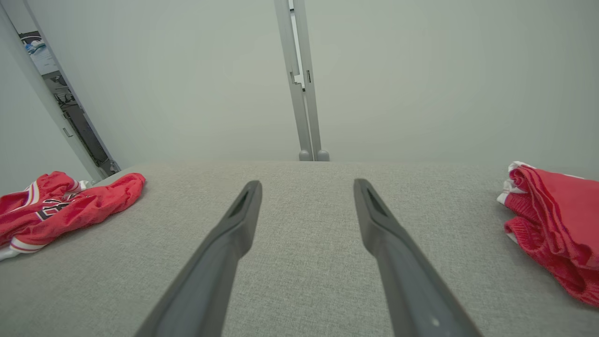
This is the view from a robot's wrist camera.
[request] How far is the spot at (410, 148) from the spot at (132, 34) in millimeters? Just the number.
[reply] 1015
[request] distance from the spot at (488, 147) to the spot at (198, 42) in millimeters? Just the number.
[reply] 938
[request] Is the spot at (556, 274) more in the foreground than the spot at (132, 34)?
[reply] Yes.
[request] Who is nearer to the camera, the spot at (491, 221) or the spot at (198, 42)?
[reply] spot at (491, 221)
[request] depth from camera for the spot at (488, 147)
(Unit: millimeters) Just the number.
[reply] 653
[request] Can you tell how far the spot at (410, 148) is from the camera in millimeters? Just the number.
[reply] 719
